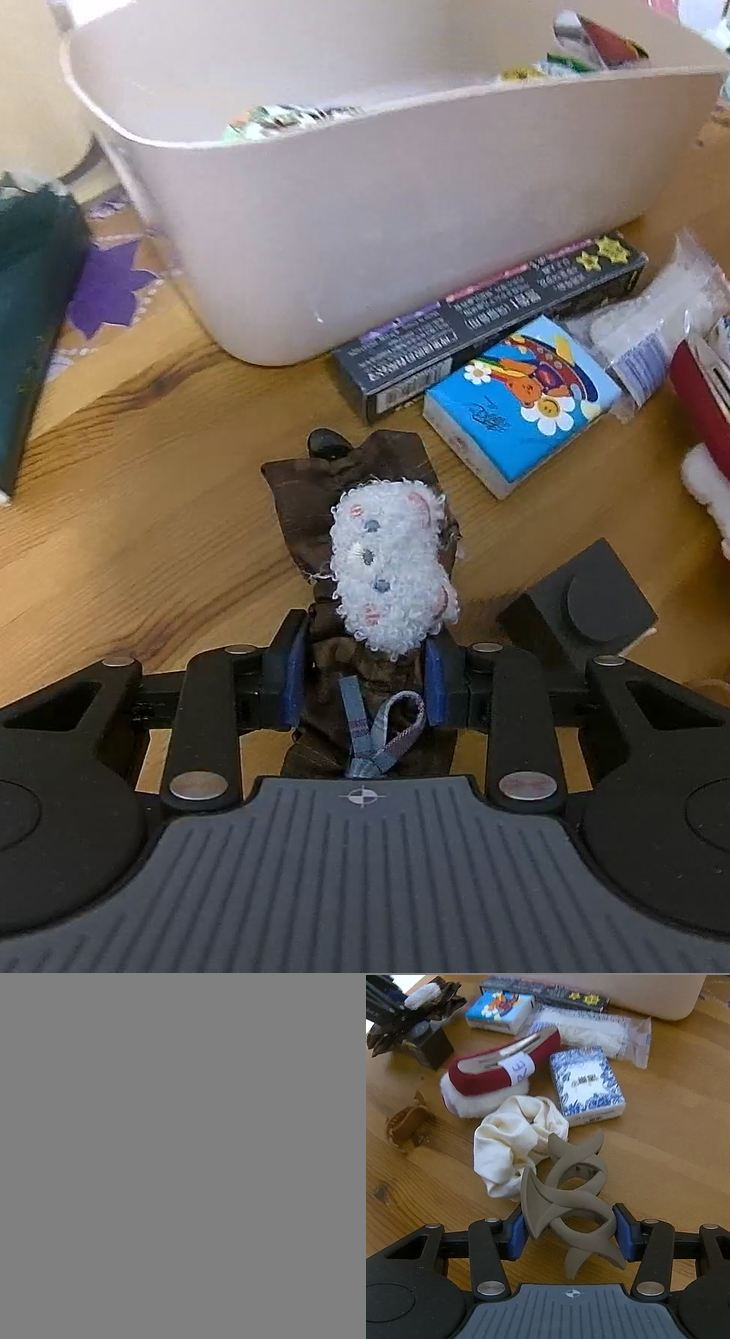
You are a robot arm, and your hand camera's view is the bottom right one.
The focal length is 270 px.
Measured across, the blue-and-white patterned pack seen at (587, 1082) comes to 4.8 centimeters.
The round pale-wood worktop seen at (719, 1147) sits 20.3 centimeters from the camera.
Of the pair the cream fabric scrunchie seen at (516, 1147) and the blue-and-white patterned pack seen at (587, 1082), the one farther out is the blue-and-white patterned pack.
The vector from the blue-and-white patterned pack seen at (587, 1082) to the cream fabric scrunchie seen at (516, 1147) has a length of 7.6 centimeters.
